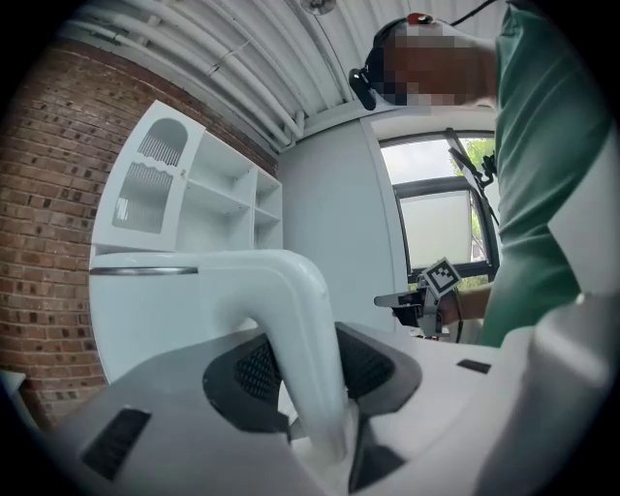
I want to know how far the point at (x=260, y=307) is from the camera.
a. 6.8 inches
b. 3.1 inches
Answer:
b
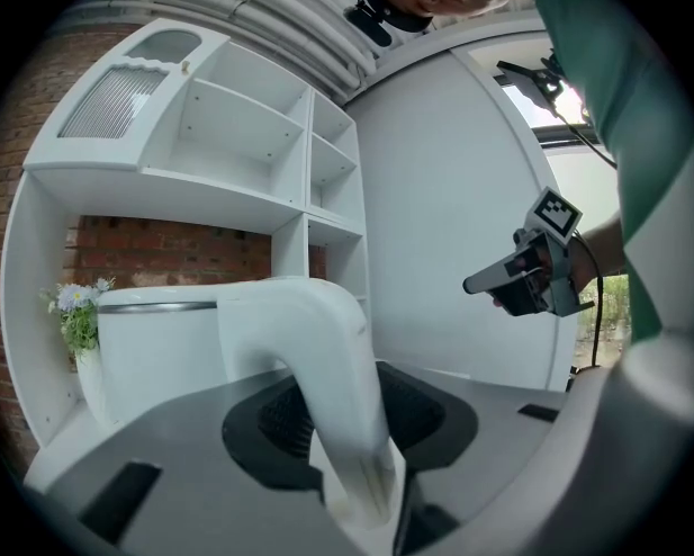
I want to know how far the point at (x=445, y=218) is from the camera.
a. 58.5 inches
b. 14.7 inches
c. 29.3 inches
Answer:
c
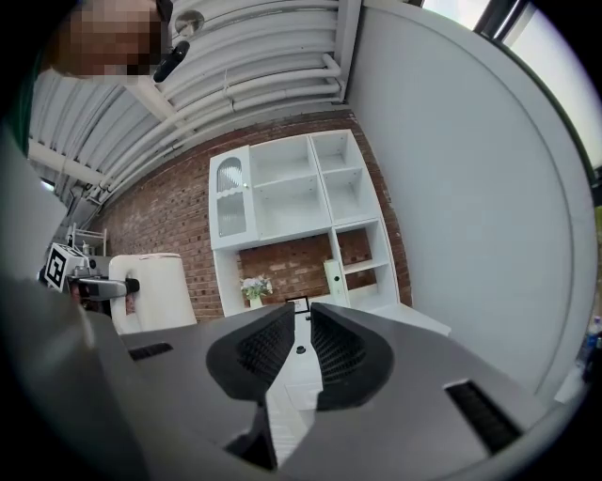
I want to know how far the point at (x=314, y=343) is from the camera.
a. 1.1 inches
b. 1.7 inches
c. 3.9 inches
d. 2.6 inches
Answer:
c
